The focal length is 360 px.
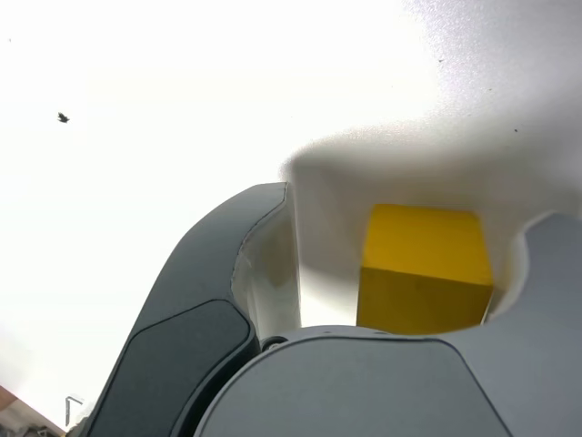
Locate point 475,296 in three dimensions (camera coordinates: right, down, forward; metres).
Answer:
(0.057, 0.023, 0.107)

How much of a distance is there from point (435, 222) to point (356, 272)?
2.05 inches

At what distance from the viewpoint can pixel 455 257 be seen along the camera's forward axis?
0.12m

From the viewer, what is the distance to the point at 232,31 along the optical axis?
0.413 feet

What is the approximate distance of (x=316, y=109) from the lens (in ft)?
0.43

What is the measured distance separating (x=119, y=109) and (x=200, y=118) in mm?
41

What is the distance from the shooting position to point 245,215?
0.328 feet

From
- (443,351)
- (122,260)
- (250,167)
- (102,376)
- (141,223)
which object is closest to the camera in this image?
(443,351)

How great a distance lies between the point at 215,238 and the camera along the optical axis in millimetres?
93

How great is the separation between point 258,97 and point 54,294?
251 mm

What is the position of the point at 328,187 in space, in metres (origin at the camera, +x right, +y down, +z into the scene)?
(0.017, -0.013, 0.150)

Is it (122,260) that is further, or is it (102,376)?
(102,376)

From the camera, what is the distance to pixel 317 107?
0.13m

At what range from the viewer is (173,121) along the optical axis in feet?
0.51

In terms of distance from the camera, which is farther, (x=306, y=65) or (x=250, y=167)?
(x=250, y=167)

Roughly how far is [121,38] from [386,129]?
0.362 feet

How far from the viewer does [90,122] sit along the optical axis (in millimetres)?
169
